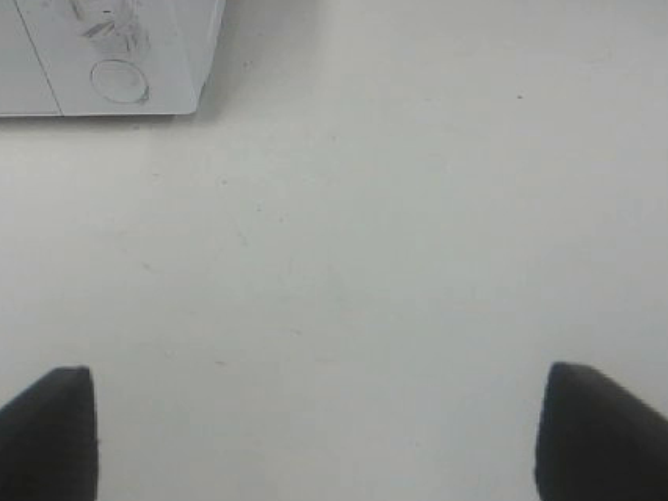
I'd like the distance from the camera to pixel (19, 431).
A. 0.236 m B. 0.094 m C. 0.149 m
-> B.
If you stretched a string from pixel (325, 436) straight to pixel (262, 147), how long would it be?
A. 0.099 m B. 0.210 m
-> B.
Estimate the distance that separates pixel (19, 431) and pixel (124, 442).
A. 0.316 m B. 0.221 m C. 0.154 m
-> A.
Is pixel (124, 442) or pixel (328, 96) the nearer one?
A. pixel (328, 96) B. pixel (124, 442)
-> B.
